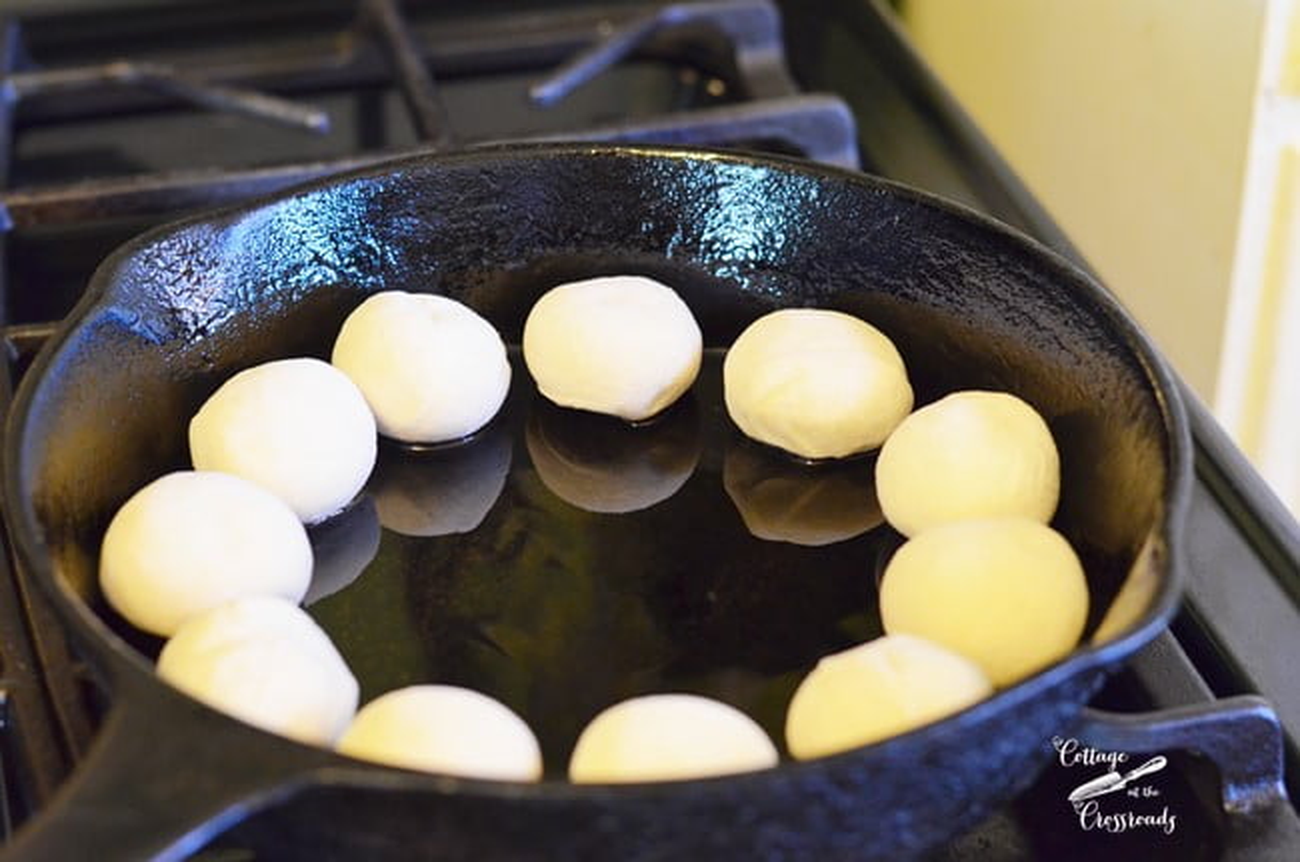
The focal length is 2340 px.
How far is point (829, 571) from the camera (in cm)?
61.9
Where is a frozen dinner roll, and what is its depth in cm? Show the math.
Location: (201, 549)
Opposite edges: (101, 567), (305, 533)
Size in pixels = √((305 - 101)² + (567 - 533)²) = 207 px
Actual size ≈ 5.1 cm
Distance from the camera = focal length × actual size / size in pixels = 2340 × 5.1 / 207 = 57.7 cm
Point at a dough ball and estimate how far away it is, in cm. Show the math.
Location: (879, 695)
Opposite edges: (787, 723), (975, 665)
Size in pixels = √((975 - 787)² + (723 - 665)²) = 197 px
Actual size ≈ 4.4 cm
Distance from the camera = focal length × actual size / size in pixels = 2340 × 4.4 / 197 = 52.3 cm
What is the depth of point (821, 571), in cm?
61.8
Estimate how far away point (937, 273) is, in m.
0.653
